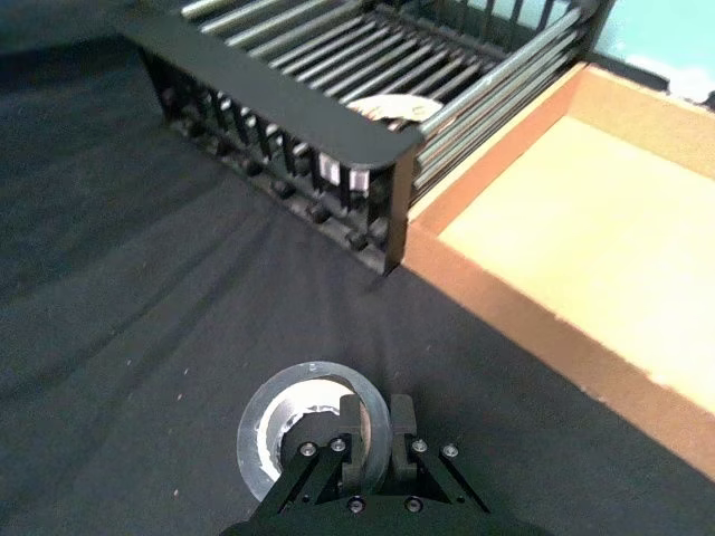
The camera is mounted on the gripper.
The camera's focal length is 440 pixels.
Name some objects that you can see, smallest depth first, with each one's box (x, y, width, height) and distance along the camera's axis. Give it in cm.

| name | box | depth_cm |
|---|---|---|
| black metal rack | [115, 0, 488, 272] | 21.1 |
| cardboard box | [404, 65, 311, 415] | 26.5 |

